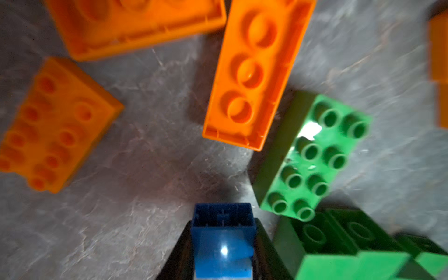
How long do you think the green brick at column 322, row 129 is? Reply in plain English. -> Maybe 6.0 centimetres.
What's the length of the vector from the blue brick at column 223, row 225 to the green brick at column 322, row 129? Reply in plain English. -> Roughly 6.9 centimetres in a straight line.
